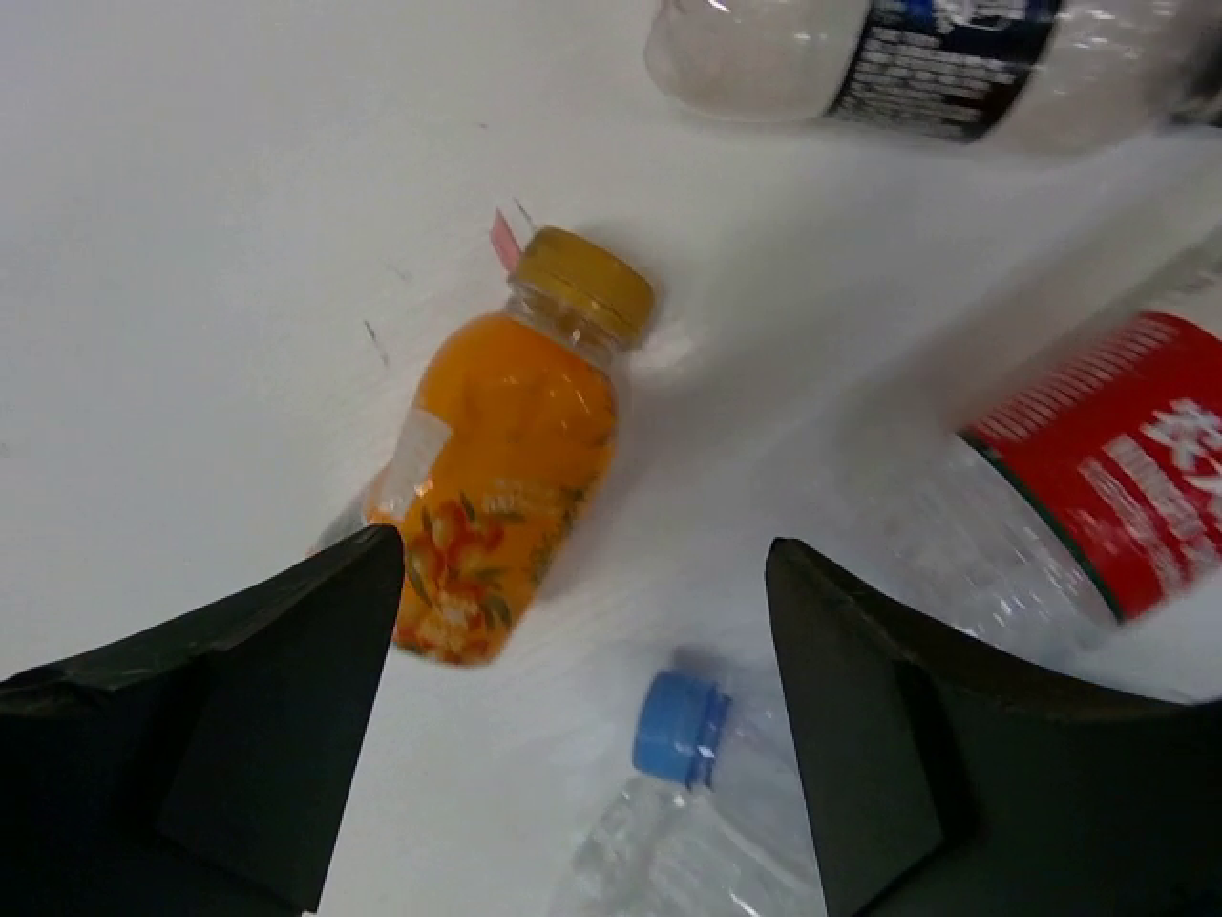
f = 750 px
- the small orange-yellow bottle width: 5.2 cm
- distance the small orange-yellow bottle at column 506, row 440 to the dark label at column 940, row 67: 13.2 cm
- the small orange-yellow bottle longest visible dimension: 11.4 cm
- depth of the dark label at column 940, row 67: 16.8 cm
